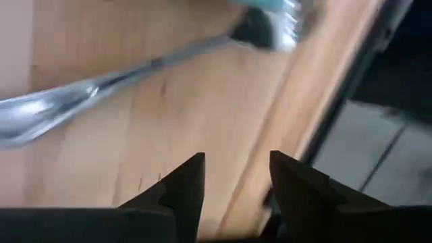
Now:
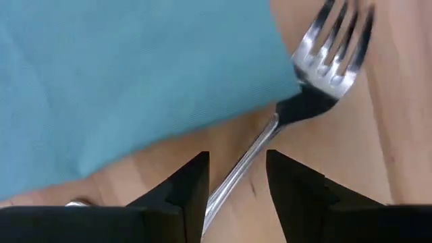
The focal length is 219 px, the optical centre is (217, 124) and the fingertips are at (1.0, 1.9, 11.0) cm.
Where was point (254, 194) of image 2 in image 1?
[162, 92]
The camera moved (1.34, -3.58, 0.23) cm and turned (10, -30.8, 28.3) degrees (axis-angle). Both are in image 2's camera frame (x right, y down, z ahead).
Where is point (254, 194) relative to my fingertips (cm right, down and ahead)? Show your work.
In image 1: (162, 92)
Lens distortion: small
With the camera's turn undone = (162, 92) rotated by (-10, 30.8, -28.3) degrees = (279, 130)
Shift in y = 130 - 194 = -64 px
Pixels from centre = 130 - 124 = 6 px
Depth = (focal length × move down - pixels from centre × move ahead) / shift = (219 × (-3.58) - 6 × 0.23) / (-64) = (-784.02 - 1.38) / (-64) = -785.4 / (-64) = 12.3 cm
Right of the camera = (x - centre x) × depth / focal length = (254 - 217) × 12.3 / 219 = 2.1 cm
Down from the camera = (y - centre y) × depth / focal length = (194 - 124) × 12.3 / 219 = 3.9 cm
Offset = (right, down, depth) - fingertips = (2.1, 3.9, 12.3) - (1.0, 1.9, 11.0) = (1.1, 2.0, 1.3) cm
Between the fingers? no
